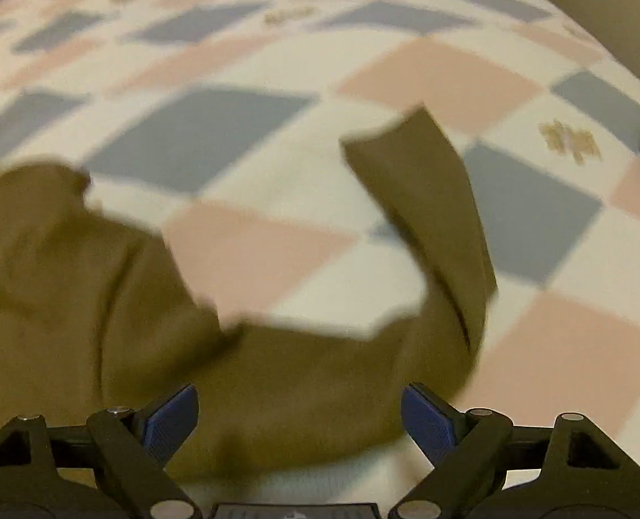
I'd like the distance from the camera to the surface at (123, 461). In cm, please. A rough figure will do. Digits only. 7
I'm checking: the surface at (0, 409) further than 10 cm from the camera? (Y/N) Y
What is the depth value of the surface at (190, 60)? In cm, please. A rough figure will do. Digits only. 41
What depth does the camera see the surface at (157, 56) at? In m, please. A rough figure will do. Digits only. 0.42
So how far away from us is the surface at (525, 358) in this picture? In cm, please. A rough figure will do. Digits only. 24
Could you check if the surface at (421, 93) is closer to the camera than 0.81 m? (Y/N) Y
